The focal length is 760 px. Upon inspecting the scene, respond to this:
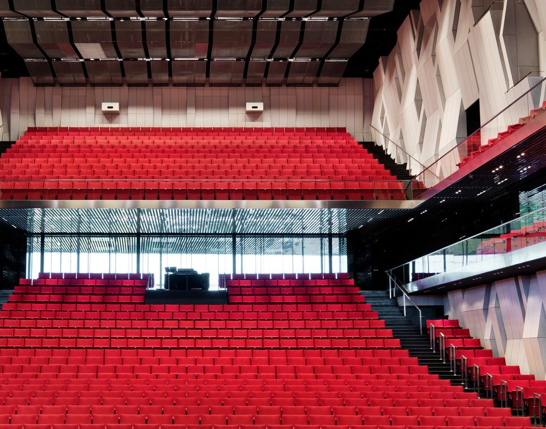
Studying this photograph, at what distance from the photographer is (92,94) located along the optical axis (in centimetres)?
2393

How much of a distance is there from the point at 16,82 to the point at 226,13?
27.7 ft

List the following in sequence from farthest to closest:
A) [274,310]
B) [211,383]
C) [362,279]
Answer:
[362,279]
[274,310]
[211,383]

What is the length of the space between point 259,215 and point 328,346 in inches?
174

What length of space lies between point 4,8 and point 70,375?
9697 mm

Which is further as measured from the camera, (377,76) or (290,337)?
(377,76)

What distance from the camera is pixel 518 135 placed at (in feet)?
41.6

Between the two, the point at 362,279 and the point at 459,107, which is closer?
the point at 459,107

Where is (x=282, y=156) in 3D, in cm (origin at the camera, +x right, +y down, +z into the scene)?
(24, -161, 2117)

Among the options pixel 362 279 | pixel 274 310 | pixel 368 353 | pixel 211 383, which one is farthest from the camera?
pixel 362 279

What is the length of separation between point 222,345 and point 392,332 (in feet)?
13.0

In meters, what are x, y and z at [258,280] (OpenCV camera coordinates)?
(-0.42, 1.78, 20.74)

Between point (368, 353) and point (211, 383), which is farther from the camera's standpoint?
point (368, 353)

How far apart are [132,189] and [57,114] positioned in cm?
743

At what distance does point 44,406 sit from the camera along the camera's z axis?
11.2 m

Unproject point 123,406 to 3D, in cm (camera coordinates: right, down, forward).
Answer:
(-224, 288, 1134)

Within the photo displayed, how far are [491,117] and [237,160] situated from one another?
7154mm

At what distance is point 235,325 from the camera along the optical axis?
1695 centimetres

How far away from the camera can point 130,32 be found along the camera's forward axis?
66.5 feet

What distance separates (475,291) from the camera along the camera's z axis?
55.1 feet

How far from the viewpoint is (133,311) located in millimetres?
17673

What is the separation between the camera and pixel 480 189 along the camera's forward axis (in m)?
15.9

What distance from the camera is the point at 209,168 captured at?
19266 millimetres
